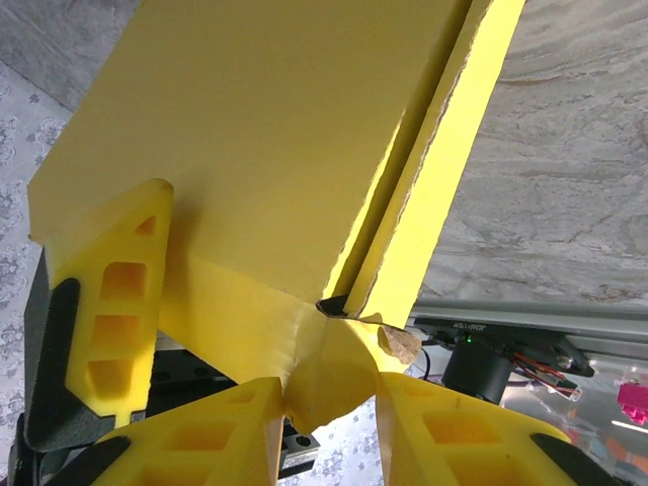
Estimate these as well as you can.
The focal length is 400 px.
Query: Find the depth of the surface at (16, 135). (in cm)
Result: 52.9 cm.
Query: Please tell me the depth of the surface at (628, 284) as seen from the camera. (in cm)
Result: 24.1 cm.
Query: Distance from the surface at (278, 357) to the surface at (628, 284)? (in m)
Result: 0.244 m.
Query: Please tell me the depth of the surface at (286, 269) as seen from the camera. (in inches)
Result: 3.9 in.
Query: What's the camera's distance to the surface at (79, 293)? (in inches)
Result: 3.9 in.
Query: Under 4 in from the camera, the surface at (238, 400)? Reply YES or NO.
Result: YES.
